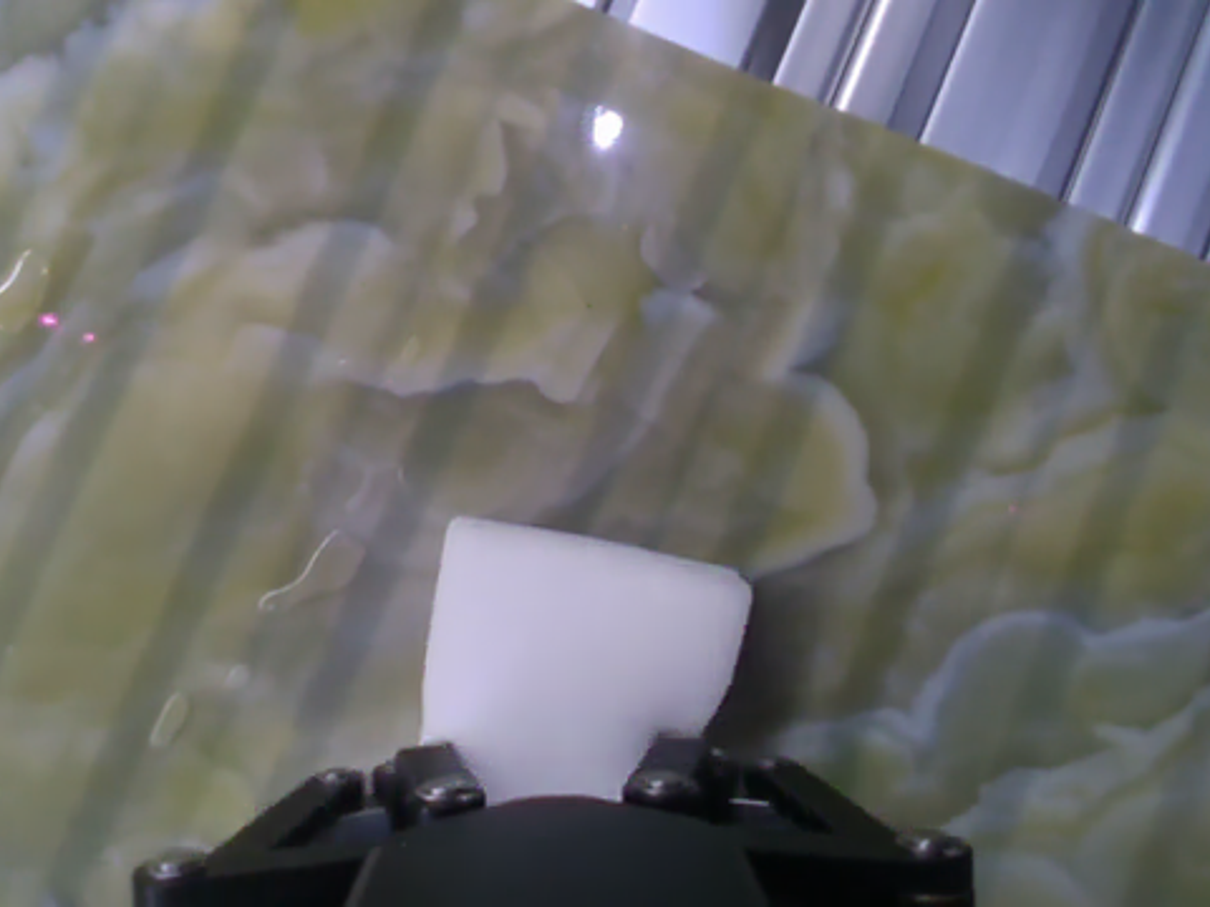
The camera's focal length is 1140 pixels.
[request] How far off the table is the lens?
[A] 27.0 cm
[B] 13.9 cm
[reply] A
